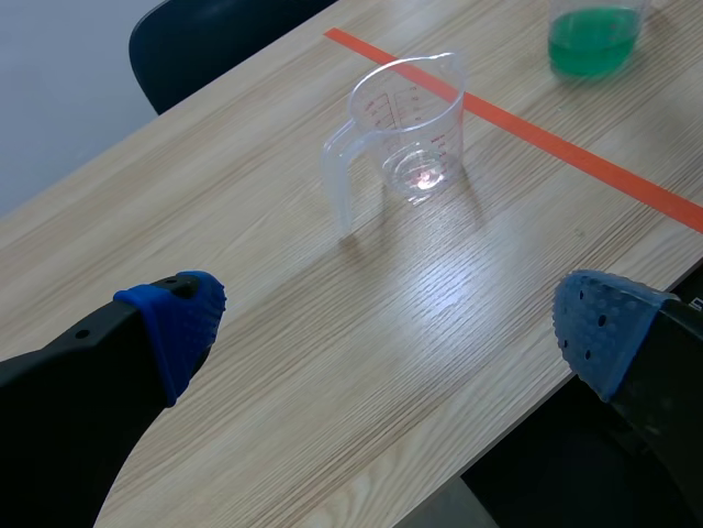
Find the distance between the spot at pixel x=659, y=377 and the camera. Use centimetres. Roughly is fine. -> 8 centimetres
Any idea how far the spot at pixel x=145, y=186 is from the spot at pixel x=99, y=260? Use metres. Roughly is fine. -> 0.11 metres
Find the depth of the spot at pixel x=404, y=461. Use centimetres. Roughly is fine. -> 27 centimetres
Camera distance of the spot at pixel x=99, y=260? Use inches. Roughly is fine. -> 18 inches
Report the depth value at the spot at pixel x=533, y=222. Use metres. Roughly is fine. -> 0.34 metres
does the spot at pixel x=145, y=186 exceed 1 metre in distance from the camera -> No
